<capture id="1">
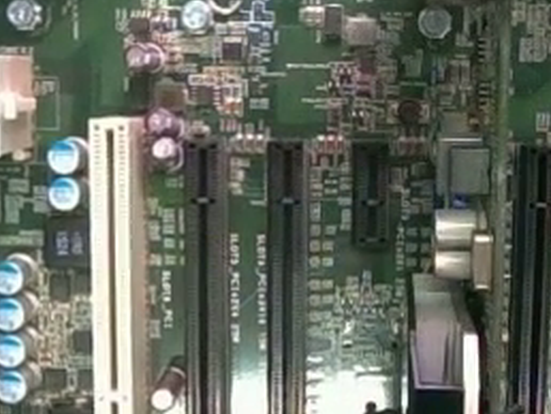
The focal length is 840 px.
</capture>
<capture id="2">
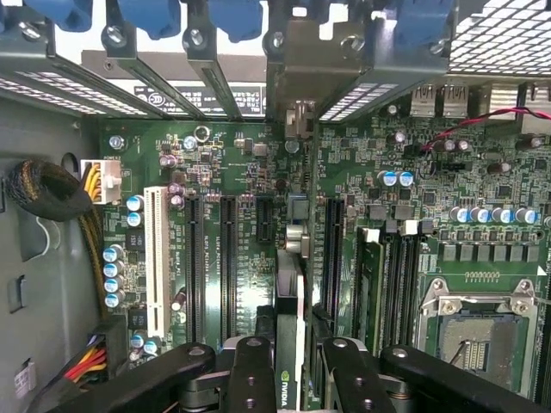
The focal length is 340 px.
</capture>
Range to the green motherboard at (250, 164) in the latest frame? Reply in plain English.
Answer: The z-distance from the camera to the green motherboard at (250, 164) in the latest frame is 0.197 meters.
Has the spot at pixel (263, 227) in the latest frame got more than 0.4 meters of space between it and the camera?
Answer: no
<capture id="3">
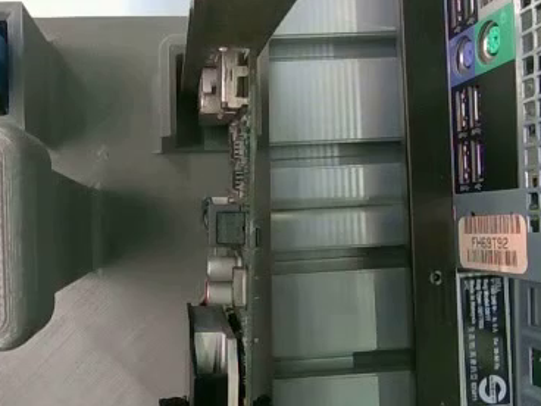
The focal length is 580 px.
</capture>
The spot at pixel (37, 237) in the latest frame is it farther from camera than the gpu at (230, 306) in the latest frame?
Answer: no
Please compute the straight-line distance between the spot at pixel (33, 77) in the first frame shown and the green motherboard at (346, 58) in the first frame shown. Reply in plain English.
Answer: The actual distance between the spot at pixel (33, 77) in the first frame shown and the green motherboard at (346, 58) in the first frame shown is close to 0.077 meters.
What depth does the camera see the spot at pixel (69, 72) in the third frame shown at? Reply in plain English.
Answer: Measured from the camera, the spot at pixel (69, 72) in the third frame shown is 0.205 meters away.
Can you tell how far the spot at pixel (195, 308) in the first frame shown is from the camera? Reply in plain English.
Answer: The photo places the spot at pixel (195, 308) in the first frame shown at a depth of 0.218 meters.
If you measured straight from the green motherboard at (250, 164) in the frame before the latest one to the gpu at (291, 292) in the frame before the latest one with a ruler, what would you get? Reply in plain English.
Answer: The distance separating the green motherboard at (250, 164) in the frame before the latest one and the gpu at (291, 292) in the frame before the latest one is roughly 0.088 meters.
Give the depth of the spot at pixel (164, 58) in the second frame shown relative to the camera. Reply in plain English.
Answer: The spot at pixel (164, 58) in the second frame shown sits 0.090 meters from the camera.
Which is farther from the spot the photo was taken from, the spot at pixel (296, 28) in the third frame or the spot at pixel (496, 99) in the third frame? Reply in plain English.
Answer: Of the spot at pixel (296, 28) in the third frame and the spot at pixel (496, 99) in the third frame, the one with the larger depth is the spot at pixel (296, 28) in the third frame.
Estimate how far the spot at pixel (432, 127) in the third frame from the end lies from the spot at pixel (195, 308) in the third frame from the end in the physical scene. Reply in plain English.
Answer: Taking depth into account, the spot at pixel (195, 308) in the third frame from the end and the spot at pixel (432, 127) in the third frame from the end are 0.075 meters apart.
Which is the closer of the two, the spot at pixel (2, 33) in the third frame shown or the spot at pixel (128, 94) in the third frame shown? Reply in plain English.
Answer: Looking at the spot at pixel (2, 33) in the third frame shown and the spot at pixel (128, 94) in the third frame shown, what sits nearer the lens is the spot at pixel (2, 33) in the third frame shown.
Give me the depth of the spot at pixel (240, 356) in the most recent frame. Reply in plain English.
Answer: Along the camera's viewing axis, the spot at pixel (240, 356) in the most recent frame is 0.135 meters out.
